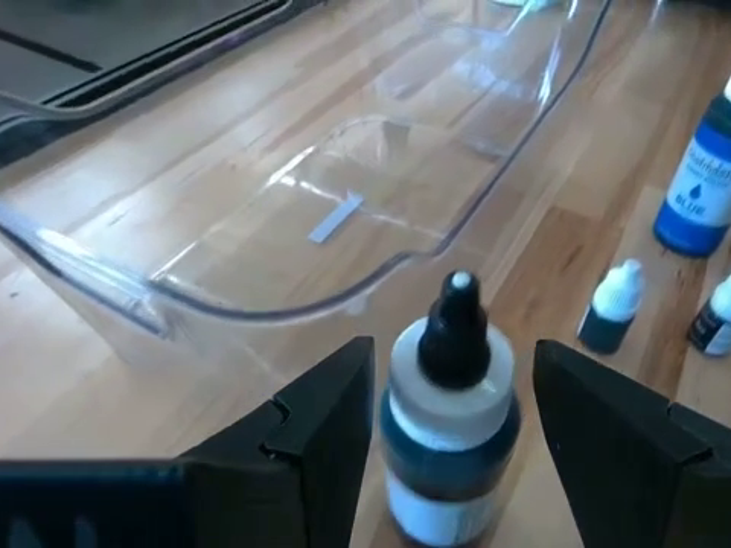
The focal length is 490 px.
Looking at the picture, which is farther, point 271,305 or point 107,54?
point 107,54

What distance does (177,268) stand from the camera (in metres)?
0.26

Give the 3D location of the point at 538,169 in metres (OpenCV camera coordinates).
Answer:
(0.111, -0.067, 0.305)

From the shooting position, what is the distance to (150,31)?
110.19 inches

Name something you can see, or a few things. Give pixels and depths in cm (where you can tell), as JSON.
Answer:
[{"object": "clear shallow tray", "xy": [308, 198]}, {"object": "blue bottle", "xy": [704, 168], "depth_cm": 21.7}]

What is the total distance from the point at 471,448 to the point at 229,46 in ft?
1.47

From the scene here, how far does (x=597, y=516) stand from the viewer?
0.246 feet

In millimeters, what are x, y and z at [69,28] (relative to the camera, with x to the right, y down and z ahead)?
(-1585, -1326, 2829)

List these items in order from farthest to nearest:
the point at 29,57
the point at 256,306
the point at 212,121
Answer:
the point at 29,57, the point at 212,121, the point at 256,306

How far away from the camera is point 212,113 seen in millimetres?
377

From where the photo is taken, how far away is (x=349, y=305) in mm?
239

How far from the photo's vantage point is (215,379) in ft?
0.70

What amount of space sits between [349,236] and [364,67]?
8.48 inches

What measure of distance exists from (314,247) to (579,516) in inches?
8.09

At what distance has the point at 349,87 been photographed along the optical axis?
0.40 m

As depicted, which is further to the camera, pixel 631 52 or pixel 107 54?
pixel 107 54

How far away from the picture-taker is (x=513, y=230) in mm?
268

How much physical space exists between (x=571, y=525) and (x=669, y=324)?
0.11 meters
